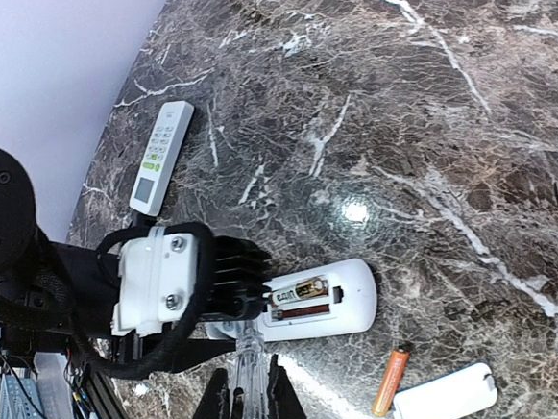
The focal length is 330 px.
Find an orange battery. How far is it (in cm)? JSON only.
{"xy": [398, 359], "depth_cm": 16.4}
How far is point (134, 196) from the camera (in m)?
0.386
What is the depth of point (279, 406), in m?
0.070
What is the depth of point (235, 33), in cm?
35.4
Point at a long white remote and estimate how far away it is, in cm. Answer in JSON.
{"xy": [170, 129], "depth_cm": 36.4}
